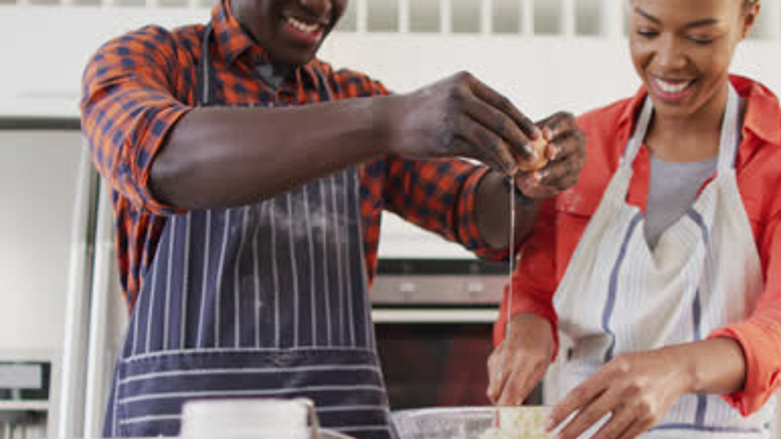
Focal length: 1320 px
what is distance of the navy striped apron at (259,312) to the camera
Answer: Around 168.6 cm.
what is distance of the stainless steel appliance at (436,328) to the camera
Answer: Around 283.8 cm.
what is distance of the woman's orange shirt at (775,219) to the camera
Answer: Around 175.7 cm.
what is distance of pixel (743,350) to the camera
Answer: Around 155.0 cm.
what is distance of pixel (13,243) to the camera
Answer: Around 272.8 cm.
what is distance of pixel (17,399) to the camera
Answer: Around 265.8 cm.
